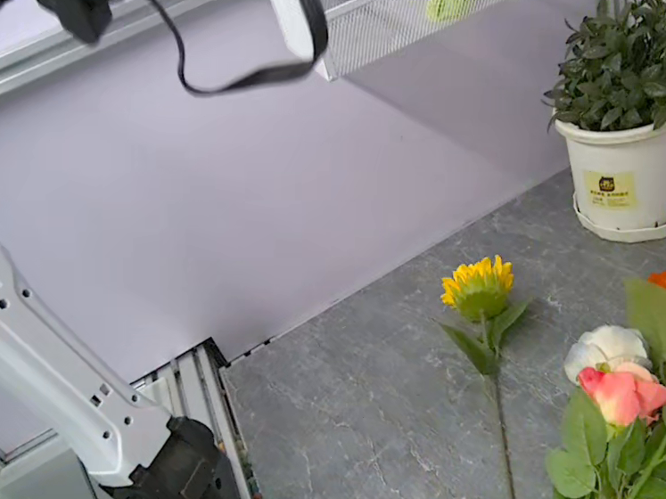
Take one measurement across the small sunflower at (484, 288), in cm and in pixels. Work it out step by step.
True size ≈ 8.2 cm
Edges: (443, 301), (512, 280)
Size in the image = √((512 − 443)² + (301 − 280)²) = 72 px
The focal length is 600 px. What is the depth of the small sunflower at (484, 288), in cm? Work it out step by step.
Depth = focal length × true size ÷ size in the image = 600 × 8.2 ÷ 72 = 68.3 cm
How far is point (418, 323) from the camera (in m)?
0.741
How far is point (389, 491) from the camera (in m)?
0.585
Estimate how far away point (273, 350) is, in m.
0.786
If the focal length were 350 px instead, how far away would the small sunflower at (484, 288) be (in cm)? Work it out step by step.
Depth = focal length × true size ÷ size in the image = 350 × 8.2 ÷ 72 = 39.9 cm
